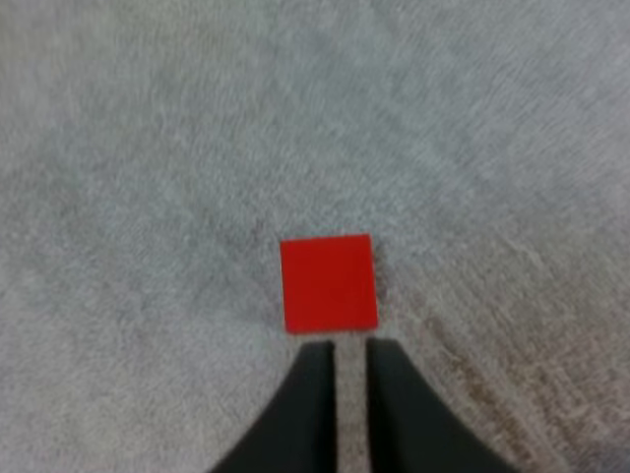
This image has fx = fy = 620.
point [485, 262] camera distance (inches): 11
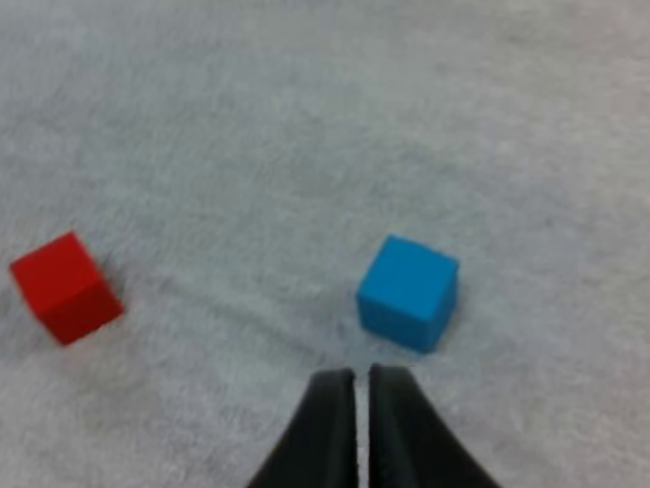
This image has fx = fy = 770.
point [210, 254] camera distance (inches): 17
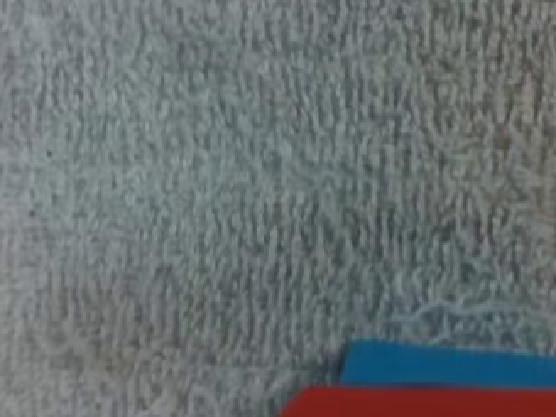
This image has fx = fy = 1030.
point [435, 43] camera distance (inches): 7
